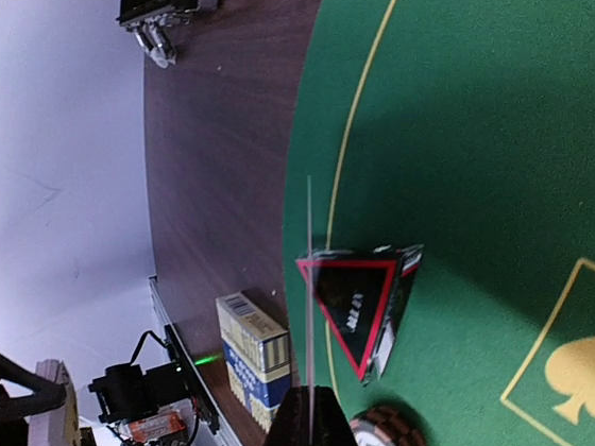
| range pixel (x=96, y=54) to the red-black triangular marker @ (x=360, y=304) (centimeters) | 50 |
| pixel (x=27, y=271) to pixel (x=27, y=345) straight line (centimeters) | 18 |
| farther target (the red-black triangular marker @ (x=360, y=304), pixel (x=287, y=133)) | pixel (x=287, y=133) |
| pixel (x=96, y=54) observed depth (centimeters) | 42 |
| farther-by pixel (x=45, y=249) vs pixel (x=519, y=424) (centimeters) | 42 |
